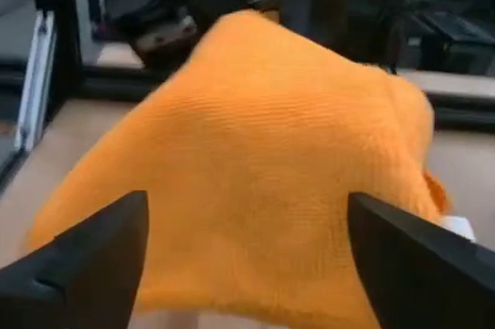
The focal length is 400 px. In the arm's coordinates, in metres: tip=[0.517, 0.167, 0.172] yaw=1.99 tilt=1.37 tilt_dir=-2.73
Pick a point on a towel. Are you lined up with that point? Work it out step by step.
Towel: pixel (246, 149)
Where the gripper would land, going straight down: (246, 249)
Error right in the picture: about -0.001 m
Error up in the picture: about 0.017 m
Picture right, in the arm's axes = (cos(yaw), sin(yaw)) = (cos(1.99), sin(1.99)) = (-0.407, 0.913)
Picture up, in the arm's axes = (-sin(yaw), cos(yaw)) = (-0.913, -0.407)
Move = error right * picture right + error up * picture up = -0.001 * (-0.407, 0.913) + 0.017 * (-0.913, -0.407) = (-0.015, -0.008) m
Goal = tip + move = (0.517, 0.167) + (-0.015, -0.008) = (0.502, 0.159) m
Distance to move = sqrt((-0.015)^2 + (-0.008)^2) = 0.017 m
Lined up (within 0.02 m)? 0.017 < 0.02, so yes
